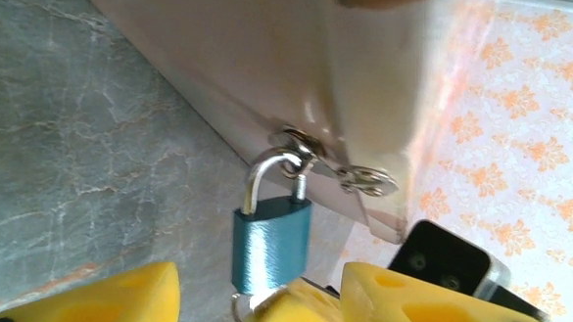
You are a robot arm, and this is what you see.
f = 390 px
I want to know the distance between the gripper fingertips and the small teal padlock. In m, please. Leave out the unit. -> 0.017
